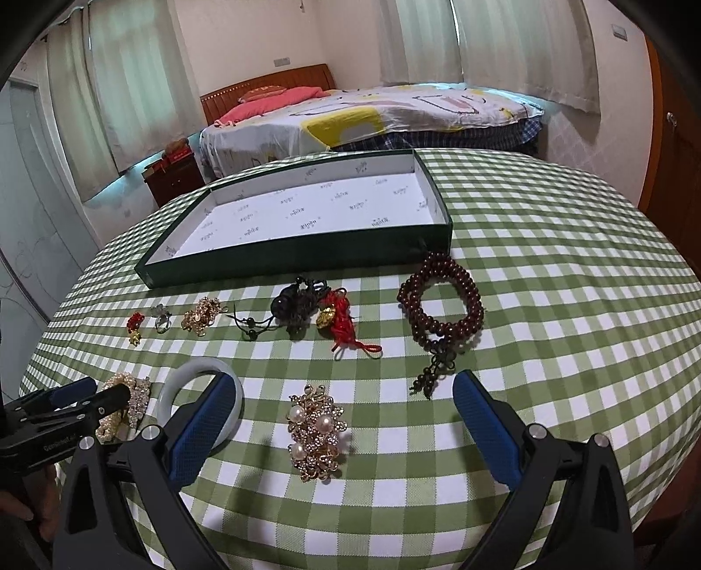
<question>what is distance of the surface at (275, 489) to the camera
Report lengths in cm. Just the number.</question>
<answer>11.0</answer>
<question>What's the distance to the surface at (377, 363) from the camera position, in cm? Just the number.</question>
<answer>15.5</answer>
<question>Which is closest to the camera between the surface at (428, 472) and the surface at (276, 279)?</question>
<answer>surface at (428, 472)</answer>
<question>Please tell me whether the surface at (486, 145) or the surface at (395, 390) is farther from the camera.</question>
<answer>surface at (486, 145)</answer>
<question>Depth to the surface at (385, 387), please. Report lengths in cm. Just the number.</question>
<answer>14.4</answer>
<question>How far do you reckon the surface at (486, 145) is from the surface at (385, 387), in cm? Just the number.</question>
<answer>113.4</answer>
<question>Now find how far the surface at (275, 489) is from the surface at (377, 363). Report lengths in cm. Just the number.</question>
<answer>9.3</answer>
